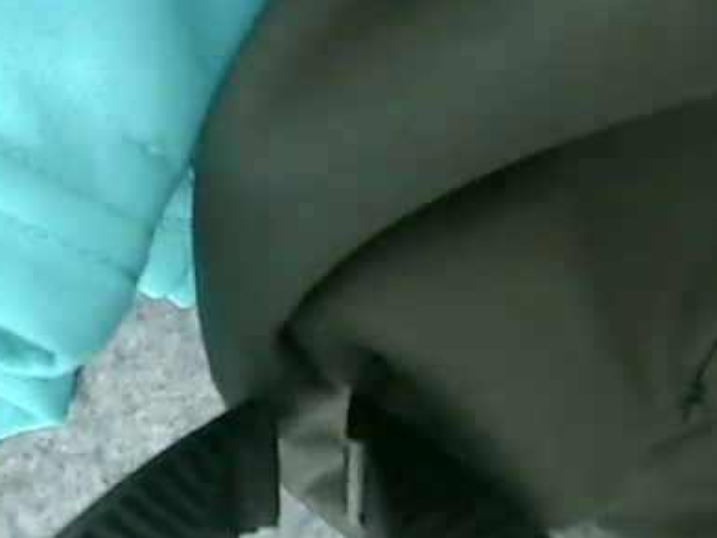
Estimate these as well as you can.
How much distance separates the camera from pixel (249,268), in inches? 4.7
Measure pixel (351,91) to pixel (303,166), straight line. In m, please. 0.011
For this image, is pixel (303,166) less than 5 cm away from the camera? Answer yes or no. No
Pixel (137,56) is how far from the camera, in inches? 3.9
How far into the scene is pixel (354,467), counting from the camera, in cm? 12.3
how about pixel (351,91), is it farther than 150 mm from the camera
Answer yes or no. No
